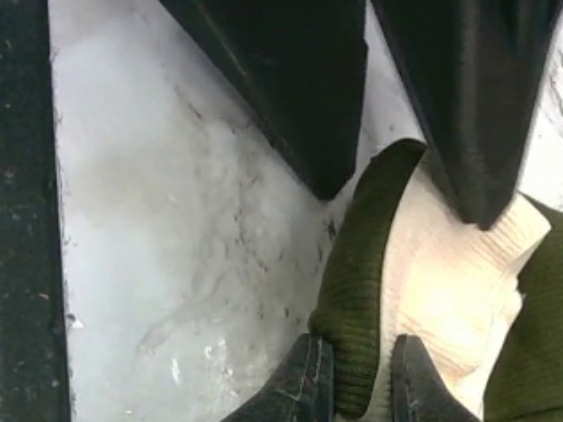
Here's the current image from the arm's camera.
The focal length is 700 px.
distance camera to the point at x=540, y=114: 22.4 cm
depth reading for the point at x=199, y=398: 16.2 cm
the point at x=112, y=112 camera range: 19.2 cm
depth at the point at x=93, y=268: 17.1 cm
d(the point at x=199, y=398, the point at x=540, y=114): 14.3 cm
depth reading for the point at x=68, y=281: 16.9 cm
range to the point at x=164, y=263: 17.5 cm
